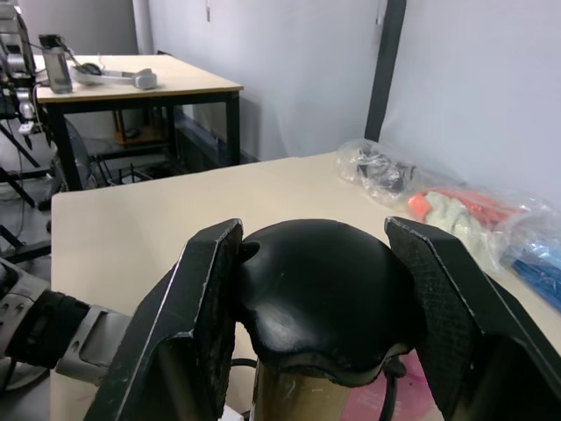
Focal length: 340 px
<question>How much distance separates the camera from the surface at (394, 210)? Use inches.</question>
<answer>It's 28.7 in away.</answer>
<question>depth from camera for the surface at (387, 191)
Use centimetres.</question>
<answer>The camera is 75.2 cm from the surface at (387, 191).</answer>
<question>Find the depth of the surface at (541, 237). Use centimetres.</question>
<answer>I'd estimate 56.6 cm.</answer>
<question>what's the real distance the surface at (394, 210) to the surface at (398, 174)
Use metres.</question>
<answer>Best guess: 0.085 m.</answer>
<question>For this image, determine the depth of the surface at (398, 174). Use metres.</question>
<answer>0.757 m, roughly.</answer>
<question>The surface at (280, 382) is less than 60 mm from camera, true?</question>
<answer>No.</answer>
